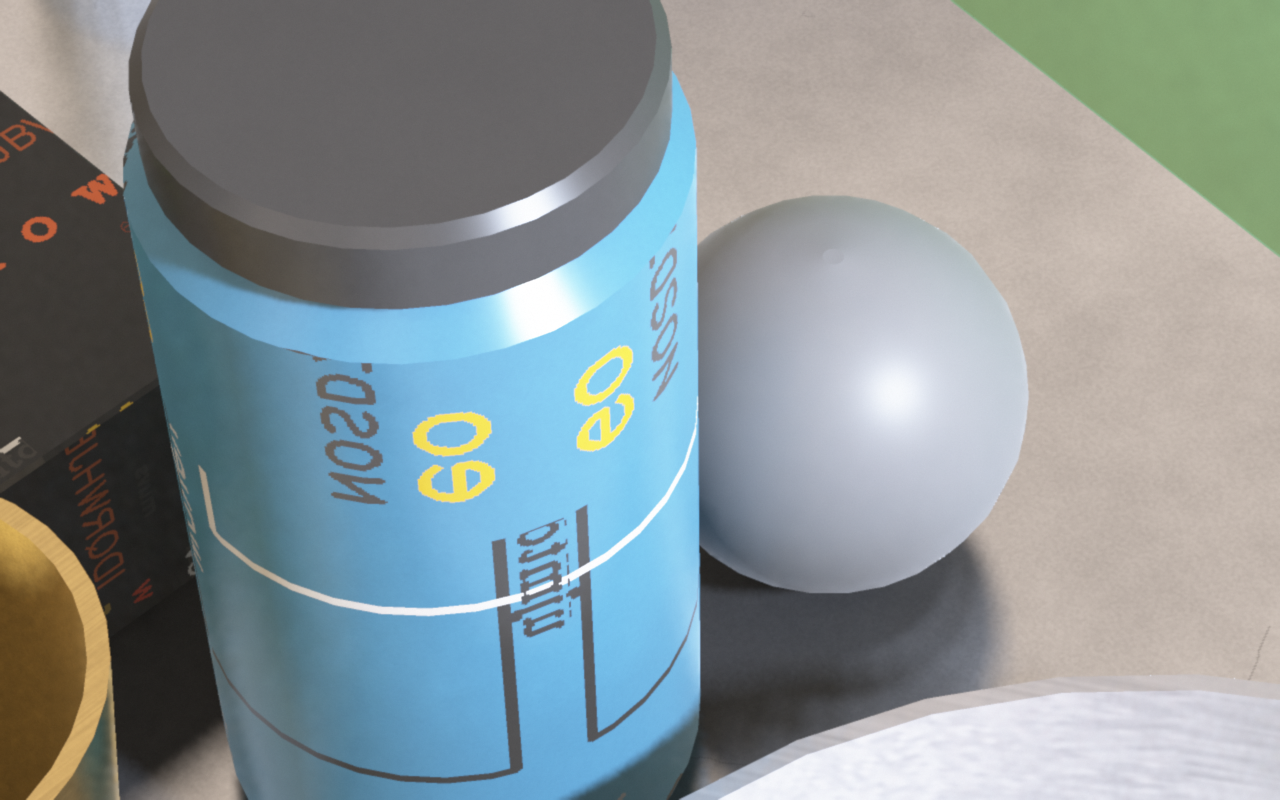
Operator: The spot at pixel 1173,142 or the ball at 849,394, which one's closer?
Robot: ball at 849,394
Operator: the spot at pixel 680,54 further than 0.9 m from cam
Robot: No.
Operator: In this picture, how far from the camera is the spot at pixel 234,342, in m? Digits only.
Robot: 0.44
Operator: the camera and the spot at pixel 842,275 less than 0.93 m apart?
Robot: Yes.
